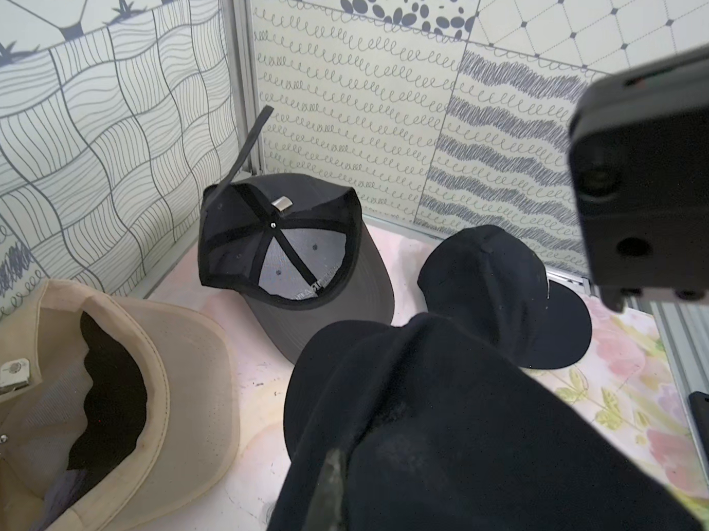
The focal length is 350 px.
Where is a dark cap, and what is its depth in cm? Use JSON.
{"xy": [485, 285], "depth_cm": 41.3}
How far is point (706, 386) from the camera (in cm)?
46.6
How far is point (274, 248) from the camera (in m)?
0.519
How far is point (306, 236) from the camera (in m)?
0.521
